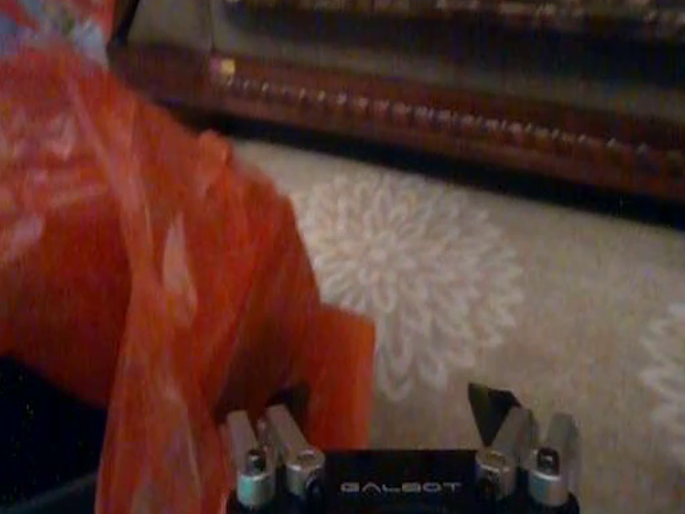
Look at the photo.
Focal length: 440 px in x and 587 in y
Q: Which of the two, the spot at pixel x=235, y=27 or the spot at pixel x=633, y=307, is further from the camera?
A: The spot at pixel x=235, y=27.
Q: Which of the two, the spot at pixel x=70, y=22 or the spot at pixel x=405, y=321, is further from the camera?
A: The spot at pixel x=70, y=22.
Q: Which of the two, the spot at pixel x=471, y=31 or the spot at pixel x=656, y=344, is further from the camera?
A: The spot at pixel x=471, y=31.
